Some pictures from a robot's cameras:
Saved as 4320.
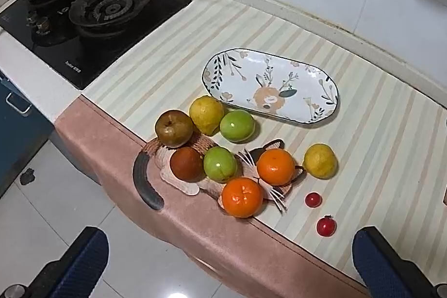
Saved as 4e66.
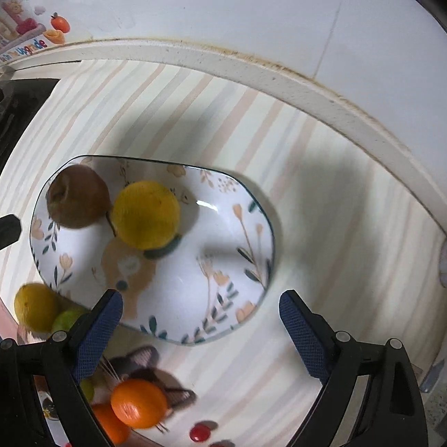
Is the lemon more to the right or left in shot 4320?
right
